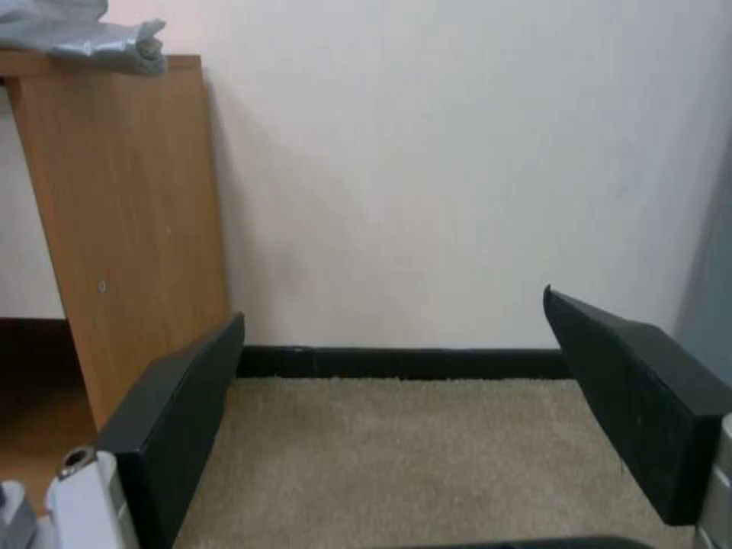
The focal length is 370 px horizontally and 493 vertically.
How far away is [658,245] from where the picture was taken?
0.662 meters

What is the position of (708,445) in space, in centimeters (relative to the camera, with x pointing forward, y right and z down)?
(7.1, 6.7, 2.5)

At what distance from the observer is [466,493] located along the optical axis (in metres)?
0.568

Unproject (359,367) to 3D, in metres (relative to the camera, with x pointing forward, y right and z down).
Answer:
(0.743, -0.013, 0.136)

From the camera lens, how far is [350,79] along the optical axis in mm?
585

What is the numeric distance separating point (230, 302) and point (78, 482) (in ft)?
2.200

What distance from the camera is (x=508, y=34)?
56.3 centimetres

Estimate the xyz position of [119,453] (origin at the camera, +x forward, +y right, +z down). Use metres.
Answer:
(0.070, -0.047, 0.025)

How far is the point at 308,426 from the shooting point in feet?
2.155

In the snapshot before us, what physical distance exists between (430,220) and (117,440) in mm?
612

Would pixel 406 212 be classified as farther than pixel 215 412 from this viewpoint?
Yes

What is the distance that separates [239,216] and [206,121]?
0.129 m

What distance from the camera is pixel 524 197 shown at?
64.0 cm

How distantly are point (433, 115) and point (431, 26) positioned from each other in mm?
98

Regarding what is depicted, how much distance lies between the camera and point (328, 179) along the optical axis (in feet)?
2.080

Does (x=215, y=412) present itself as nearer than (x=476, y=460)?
Yes

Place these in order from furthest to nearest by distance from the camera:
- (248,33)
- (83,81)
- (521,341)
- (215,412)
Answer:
(521,341), (248,33), (83,81), (215,412)

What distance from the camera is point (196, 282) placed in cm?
55.5

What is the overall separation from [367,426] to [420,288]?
0.212 m

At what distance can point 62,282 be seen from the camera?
0.321 m

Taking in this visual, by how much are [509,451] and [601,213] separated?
1.150 ft

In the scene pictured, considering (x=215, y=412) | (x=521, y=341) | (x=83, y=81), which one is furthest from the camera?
(x=521, y=341)

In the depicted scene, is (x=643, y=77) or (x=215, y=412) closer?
(x=215, y=412)
